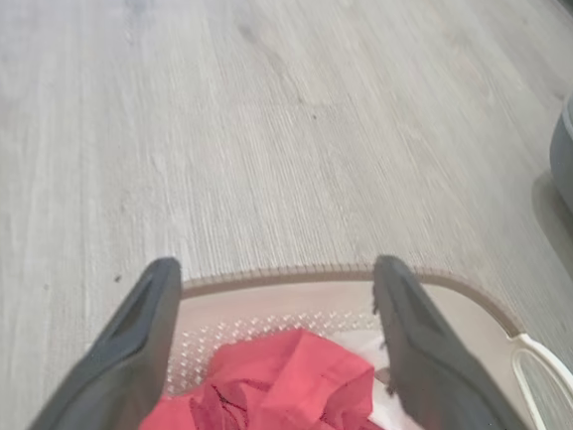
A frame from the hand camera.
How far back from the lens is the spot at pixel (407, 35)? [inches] ~34.7 inches
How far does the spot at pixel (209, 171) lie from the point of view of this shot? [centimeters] ~58.7 centimeters
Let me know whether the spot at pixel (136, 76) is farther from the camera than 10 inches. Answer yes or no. yes
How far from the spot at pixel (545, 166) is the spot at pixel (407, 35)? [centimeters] ~34.1 centimeters
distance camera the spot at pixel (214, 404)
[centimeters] ~36.8 centimeters
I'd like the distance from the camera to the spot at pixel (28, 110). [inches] ~22.8 inches
